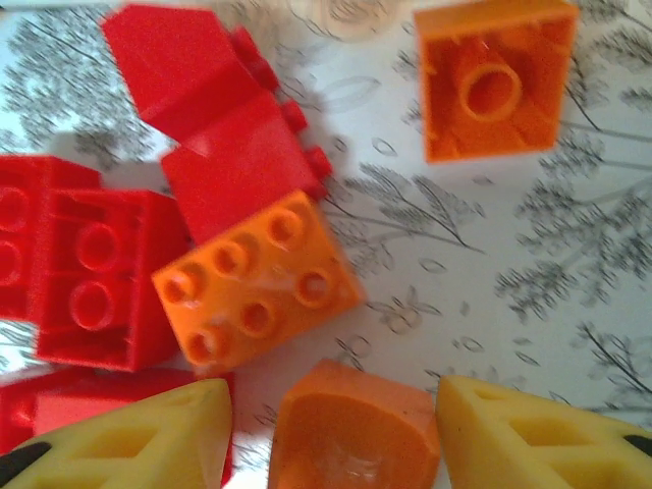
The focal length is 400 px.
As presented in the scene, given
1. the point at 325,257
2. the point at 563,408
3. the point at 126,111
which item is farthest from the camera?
the point at 126,111

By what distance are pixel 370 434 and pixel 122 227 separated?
3.28 inches

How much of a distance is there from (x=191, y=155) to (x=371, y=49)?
0.06 metres

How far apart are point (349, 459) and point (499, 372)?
4.8 cm

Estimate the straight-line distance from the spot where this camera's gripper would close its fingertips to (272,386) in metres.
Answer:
0.03

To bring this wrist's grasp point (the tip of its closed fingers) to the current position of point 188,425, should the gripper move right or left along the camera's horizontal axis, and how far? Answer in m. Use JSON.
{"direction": "left", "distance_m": 0.026}

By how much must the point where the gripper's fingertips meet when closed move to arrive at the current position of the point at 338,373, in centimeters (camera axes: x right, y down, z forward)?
(0.1, -0.2, 1.0)

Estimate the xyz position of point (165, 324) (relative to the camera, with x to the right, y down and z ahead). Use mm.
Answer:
(-47, 23, 113)

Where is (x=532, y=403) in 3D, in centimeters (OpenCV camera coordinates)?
(3.8, 3.0, 7.4)

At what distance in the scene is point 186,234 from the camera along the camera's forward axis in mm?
121

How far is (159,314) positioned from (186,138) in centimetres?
5.0

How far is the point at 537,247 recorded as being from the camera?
106mm

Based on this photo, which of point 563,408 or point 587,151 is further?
point 587,151

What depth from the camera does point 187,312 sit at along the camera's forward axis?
10.3 centimetres

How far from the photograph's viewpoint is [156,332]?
0.11m

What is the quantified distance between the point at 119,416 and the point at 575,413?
83mm

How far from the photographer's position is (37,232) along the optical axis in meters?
0.12

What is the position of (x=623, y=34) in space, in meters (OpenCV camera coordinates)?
(0.079, -0.056, 0.106)

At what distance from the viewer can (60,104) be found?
142 millimetres

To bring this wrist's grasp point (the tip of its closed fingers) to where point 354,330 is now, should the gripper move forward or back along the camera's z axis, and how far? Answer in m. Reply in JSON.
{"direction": "forward", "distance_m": 0.021}

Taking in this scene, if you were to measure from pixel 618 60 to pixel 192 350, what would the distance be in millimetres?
136

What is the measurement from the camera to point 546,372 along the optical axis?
0.10m

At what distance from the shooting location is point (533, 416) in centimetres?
7.1

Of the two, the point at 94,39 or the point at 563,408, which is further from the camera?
the point at 94,39

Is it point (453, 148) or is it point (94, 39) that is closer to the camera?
point (453, 148)

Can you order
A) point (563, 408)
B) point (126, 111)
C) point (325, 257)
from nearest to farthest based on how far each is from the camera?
point (563, 408) < point (325, 257) < point (126, 111)

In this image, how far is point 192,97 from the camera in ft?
0.33
